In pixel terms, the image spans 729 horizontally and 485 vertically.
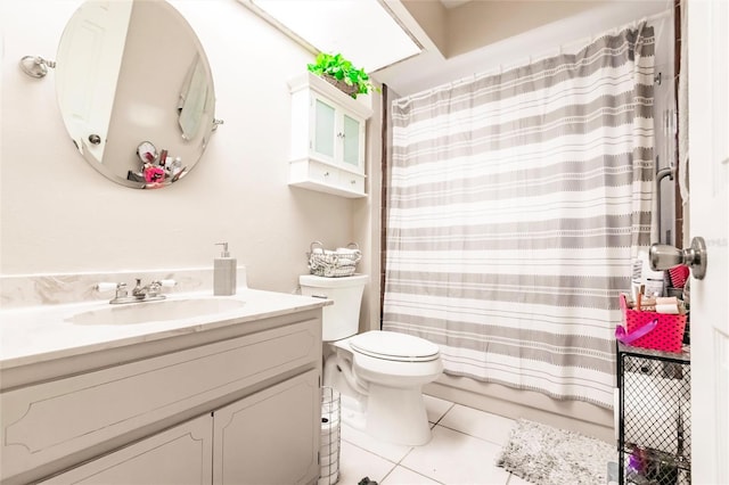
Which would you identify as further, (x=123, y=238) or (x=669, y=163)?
(x=669, y=163)

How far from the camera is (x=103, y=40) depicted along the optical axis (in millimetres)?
1169

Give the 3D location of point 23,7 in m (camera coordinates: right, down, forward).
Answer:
(-1.05, -0.72, 1.03)

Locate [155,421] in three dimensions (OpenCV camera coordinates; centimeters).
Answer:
(-49, 42, 79)

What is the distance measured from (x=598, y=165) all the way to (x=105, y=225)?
214 centimetres

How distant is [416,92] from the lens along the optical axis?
8.25 ft

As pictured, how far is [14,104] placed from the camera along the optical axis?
3.32 ft

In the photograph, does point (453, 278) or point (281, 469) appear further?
point (453, 278)

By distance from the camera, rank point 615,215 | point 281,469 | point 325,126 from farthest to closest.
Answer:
point 325,126
point 615,215
point 281,469

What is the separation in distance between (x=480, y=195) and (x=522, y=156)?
0.99ft

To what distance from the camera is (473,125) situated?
2.03 meters

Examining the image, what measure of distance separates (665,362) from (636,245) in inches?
26.5

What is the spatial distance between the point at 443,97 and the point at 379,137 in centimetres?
50

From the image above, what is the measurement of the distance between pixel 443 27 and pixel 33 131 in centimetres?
211

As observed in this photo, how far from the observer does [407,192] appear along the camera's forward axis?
229cm

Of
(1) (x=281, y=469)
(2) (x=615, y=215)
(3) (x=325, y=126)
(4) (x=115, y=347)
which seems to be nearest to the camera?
(4) (x=115, y=347)

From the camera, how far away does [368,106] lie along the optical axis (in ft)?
7.51

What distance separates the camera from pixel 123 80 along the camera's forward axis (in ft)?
4.00

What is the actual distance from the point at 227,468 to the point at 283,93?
1703 millimetres

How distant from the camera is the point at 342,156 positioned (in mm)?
2035

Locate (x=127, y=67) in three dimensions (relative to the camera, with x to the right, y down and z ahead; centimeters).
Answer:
(-87, -64, 122)

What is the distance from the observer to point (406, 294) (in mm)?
2238
